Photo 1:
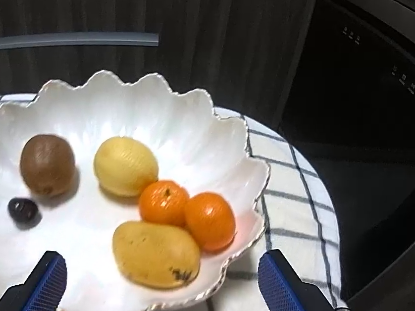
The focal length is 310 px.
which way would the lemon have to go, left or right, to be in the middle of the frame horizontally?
Right
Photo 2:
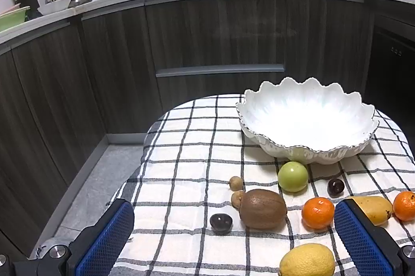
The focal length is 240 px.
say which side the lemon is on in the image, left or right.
Right
